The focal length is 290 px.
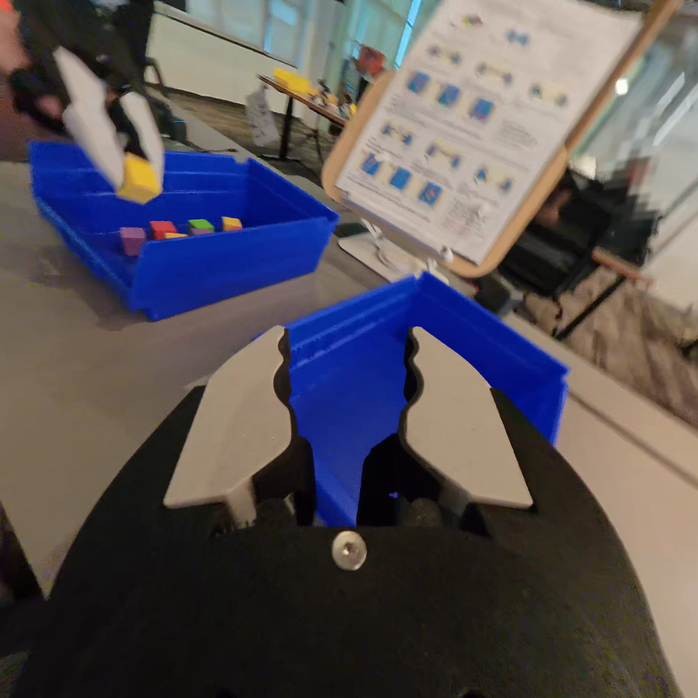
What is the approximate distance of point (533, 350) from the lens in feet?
1.153

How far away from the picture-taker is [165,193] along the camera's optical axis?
1.394 feet

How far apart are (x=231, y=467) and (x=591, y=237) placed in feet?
7.540

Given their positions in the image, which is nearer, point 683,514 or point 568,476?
point 568,476

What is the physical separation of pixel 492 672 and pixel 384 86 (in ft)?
2.181

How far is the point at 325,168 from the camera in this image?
52.3 centimetres

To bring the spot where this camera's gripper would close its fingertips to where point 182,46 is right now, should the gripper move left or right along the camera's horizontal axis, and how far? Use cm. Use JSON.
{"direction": "left", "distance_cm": 221.4}

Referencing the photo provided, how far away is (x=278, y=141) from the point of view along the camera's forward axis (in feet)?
12.769

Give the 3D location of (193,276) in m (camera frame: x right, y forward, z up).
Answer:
(-0.166, 0.313, 0.077)

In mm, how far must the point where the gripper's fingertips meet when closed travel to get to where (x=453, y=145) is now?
480

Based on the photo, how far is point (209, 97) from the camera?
4586 mm

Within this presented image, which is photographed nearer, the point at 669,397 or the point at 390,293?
the point at 390,293

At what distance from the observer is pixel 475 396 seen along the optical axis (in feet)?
0.290

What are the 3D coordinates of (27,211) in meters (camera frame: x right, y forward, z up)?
(-0.416, 0.378, 0.178)

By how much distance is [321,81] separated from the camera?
104.37 inches

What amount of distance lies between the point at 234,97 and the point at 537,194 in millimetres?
6094

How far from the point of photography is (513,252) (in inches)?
77.04

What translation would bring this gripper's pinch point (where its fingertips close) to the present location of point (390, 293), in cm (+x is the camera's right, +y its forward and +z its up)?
(5.0, 20.3, 5.8)

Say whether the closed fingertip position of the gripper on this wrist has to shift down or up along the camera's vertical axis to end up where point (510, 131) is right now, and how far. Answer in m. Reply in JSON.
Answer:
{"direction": "up", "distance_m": 0.323}

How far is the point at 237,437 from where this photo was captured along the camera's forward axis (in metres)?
0.075

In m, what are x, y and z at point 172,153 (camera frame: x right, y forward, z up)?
(-0.246, 0.407, 0.272)

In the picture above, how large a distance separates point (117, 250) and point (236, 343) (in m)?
0.214

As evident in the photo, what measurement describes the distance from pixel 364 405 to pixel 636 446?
1.483 feet

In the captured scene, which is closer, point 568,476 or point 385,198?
point 568,476

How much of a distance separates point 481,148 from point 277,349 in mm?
522

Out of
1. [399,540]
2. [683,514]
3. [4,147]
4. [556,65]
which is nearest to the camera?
[399,540]

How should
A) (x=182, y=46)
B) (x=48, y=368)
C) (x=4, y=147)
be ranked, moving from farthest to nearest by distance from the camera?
(x=182, y=46)
(x=4, y=147)
(x=48, y=368)
